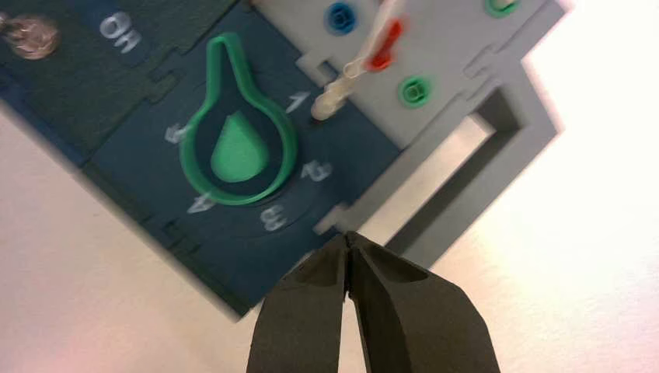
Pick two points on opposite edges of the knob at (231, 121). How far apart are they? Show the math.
Physical size ≈ 4.4 cm
Edge pixels: (180, 154), (269, 99)
Apparent size = √((269 - 180)² + (154 - 99)²) = 105 px
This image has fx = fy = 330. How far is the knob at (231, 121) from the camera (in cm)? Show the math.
Distance from the camera = focal length × physical size / apparent size = 330 × 4.4 / 105 = 13.8 cm
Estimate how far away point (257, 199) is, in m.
0.141
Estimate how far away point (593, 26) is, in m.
0.225
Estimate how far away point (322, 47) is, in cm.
13.8
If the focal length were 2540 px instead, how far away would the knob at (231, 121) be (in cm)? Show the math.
Distance from the camera = focal length × physical size / apparent size = 2540 × 4.4 / 105 = 106.4 cm
